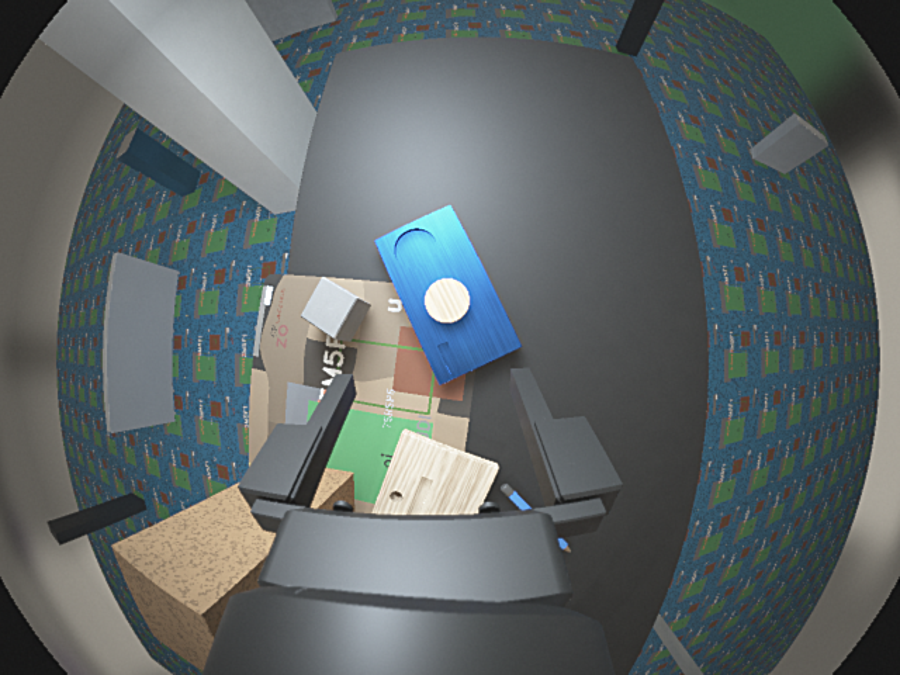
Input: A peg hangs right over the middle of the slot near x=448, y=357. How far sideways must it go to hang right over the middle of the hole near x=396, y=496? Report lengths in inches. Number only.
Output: 6.5
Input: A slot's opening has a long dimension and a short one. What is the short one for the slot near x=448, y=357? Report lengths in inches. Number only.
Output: 0.4
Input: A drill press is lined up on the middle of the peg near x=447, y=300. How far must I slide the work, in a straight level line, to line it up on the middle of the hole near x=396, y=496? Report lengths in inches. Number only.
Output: 8.6
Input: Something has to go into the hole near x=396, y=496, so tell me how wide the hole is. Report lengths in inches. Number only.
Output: 0.6
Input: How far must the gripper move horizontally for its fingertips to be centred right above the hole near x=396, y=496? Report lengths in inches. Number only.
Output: 6.1
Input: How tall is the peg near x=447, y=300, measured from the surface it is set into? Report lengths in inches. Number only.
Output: 0.3
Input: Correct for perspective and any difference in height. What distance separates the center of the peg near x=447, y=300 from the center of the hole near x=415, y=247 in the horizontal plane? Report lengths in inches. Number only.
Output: 2.7
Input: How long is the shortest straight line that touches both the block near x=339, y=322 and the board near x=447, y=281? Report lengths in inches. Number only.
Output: 1.3
